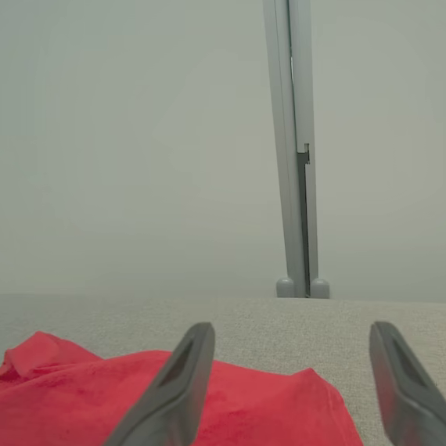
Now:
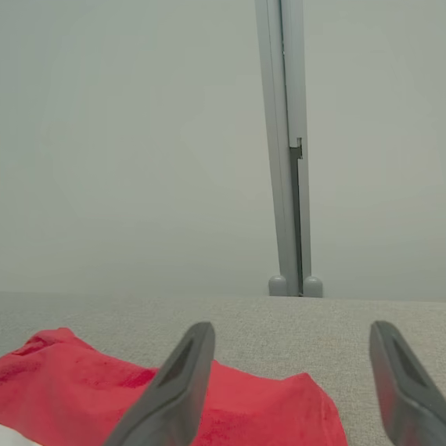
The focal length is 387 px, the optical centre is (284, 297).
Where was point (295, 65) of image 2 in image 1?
[303, 73]
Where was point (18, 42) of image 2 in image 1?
[34, 52]
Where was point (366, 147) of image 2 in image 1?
[372, 152]
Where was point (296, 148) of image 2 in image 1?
[304, 153]
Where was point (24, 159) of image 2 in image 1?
[39, 165]
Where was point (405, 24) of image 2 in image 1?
[410, 33]
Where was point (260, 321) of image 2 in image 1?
[271, 322]
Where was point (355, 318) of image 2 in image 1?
[363, 318]
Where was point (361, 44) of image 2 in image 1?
[367, 53]
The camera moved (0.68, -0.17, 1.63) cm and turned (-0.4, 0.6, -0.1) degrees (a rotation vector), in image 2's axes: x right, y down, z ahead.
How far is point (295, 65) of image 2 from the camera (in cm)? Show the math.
Match in image 1: (303, 73)
Lens distortion: small
Without the rotation = (303, 73) rotated by (0.4, -0.6, 0.1) degrees = (299, 70)
Parallax in y = 70 − 65 = 5 px, too small to triangulate
Depth ≈ 61.7 cm
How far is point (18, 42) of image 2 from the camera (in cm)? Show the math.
Match in image 1: (34, 52)
Lens distortion: too large to triangulate
Depth ≈ 67.7 cm
